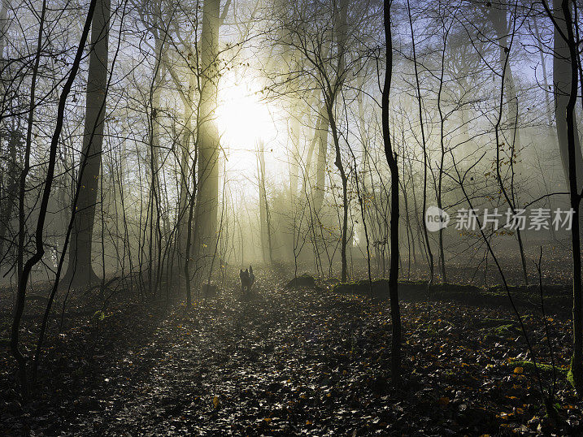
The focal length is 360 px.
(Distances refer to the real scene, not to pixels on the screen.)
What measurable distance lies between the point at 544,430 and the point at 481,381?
854 mm

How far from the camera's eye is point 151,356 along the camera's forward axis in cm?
503

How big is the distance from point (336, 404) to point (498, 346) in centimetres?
224

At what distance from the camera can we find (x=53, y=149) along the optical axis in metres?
3.01

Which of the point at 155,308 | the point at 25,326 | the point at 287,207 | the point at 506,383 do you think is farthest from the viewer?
the point at 287,207

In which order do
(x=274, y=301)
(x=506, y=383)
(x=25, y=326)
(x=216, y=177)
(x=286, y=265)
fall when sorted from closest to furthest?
1. (x=506, y=383)
2. (x=25, y=326)
3. (x=274, y=301)
4. (x=216, y=177)
5. (x=286, y=265)

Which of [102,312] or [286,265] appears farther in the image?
[286,265]

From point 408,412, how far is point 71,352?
4041 millimetres

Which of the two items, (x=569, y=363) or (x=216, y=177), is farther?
(x=216, y=177)

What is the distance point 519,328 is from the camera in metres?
4.92

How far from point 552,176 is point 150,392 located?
102 feet

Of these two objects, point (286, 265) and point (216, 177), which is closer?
point (216, 177)

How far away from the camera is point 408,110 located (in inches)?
1145

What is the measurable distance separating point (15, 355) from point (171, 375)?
1793mm

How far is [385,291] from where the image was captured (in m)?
7.60

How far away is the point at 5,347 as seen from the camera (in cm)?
451

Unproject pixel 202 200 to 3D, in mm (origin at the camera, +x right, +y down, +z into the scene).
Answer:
(-2828, -581, 11261)

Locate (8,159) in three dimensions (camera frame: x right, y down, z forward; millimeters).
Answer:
(-4446, -925, 5457)

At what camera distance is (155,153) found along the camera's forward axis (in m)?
14.8

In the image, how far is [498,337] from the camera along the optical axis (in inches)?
184

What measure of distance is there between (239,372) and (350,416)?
70.4 inches

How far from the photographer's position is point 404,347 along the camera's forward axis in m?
4.55

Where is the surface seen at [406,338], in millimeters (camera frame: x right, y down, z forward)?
(1561, 1638, 4910)
